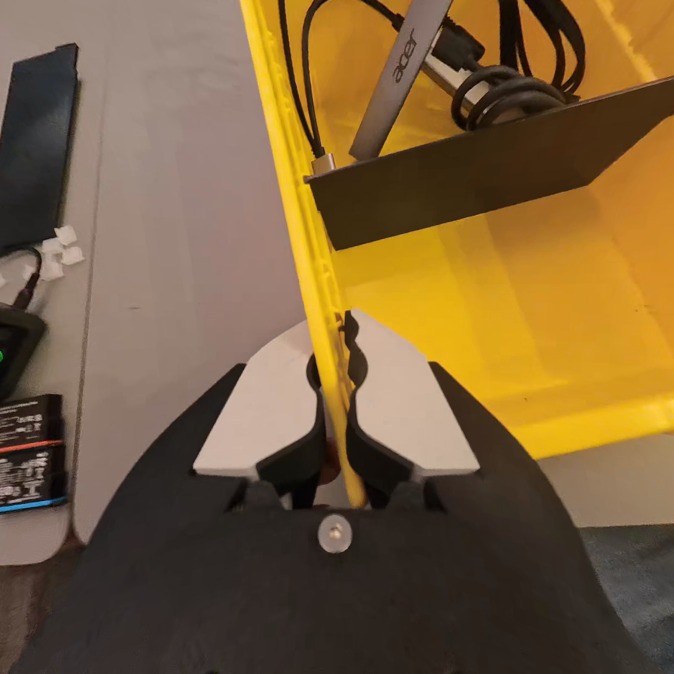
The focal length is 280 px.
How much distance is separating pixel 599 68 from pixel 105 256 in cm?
36.9

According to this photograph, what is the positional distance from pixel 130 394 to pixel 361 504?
195 millimetres

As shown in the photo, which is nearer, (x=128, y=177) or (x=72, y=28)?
(x=128, y=177)

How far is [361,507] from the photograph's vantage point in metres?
0.10

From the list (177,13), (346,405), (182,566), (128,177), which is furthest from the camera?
(177,13)

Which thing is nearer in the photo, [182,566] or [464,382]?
[182,566]

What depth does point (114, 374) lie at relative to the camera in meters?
0.21

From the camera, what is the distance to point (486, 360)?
17.9cm

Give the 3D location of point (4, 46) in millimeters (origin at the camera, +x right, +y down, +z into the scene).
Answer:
(-358, -313, 305)

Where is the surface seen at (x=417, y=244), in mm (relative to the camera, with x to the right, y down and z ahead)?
(56, -64, 196)

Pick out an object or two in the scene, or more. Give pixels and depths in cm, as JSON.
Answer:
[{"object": "yellow bin", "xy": [510, 328], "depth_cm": 18.1}, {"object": "hub", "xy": [394, 80], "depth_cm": 17.9}]

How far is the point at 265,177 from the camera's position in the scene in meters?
0.23

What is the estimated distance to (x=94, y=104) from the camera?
27.7 centimetres

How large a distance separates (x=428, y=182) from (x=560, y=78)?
11.8 cm

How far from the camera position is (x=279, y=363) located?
9.3cm

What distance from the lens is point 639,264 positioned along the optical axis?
0.572ft

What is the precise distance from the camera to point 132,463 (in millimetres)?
200

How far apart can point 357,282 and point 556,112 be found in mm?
126
